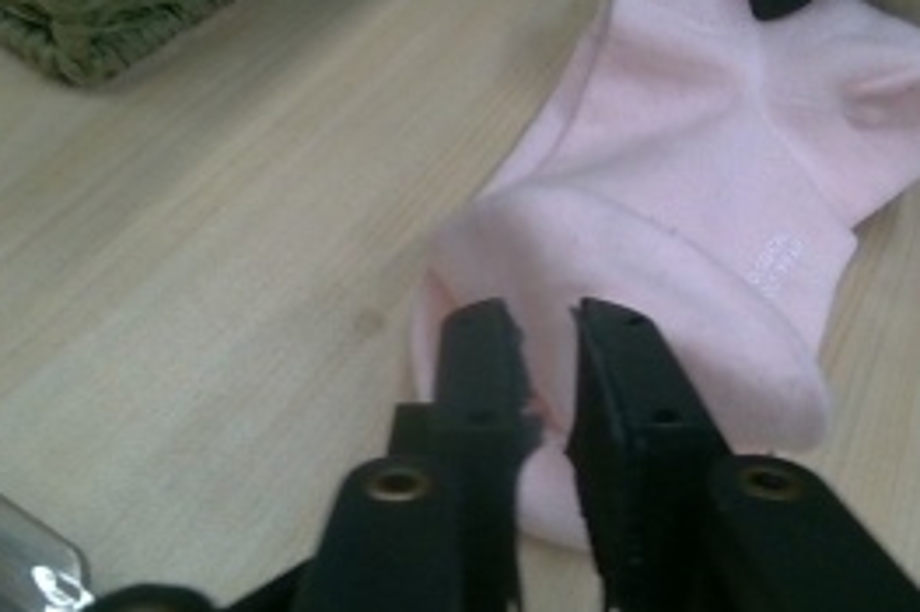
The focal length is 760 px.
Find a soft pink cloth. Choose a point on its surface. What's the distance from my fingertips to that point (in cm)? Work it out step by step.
Where the fingertips would meet: pixel (534, 365), depth ≈ 11.4 cm
Soft pink cloth: pixel (729, 134), depth ≈ 18.4 cm
Ahead = object depth - fingertip depth = 18.4 - 11.4 = 7.0 cm
Right of the fingertips ≈ 5.3 cm
Down from the fingertips ≈ -5.1 cm
Straight-line distance = √(ahead² + right² + down²) = √(7.0² + 5.3² + (-5.1)²) = 10.2 cm
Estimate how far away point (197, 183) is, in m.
0.155
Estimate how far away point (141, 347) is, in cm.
13.4
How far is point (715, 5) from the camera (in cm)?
19.2
